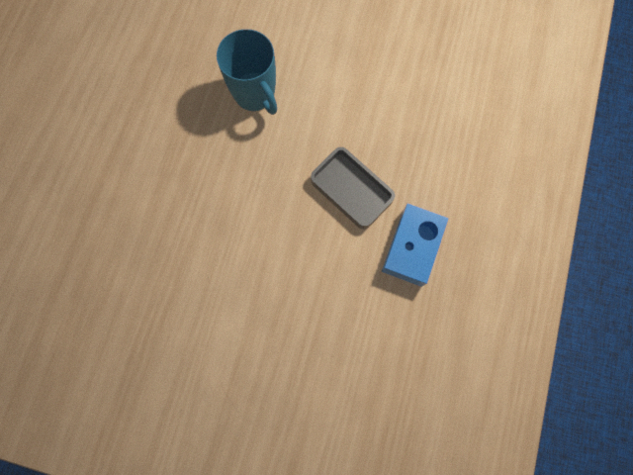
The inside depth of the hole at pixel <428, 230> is 2.6 centimeters.
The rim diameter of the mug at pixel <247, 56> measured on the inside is 7.1 centimeters.
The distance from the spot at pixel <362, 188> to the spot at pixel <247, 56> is 24.4 centimeters.
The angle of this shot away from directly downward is 13 deg.
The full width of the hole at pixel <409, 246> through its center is 1.2 centimeters.
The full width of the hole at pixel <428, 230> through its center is 2.6 centimeters.
